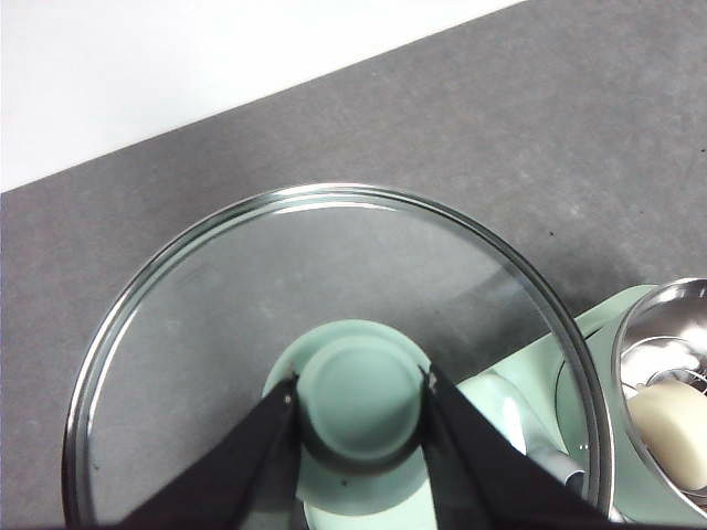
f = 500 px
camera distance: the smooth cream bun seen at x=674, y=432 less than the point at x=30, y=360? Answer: Yes.
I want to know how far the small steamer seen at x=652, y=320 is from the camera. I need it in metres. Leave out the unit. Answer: 0.358
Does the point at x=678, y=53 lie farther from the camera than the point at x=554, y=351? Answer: Yes.
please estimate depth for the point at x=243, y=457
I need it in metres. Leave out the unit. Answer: 0.083
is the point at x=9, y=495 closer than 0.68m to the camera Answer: Yes.
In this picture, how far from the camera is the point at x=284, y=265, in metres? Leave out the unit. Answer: 0.471
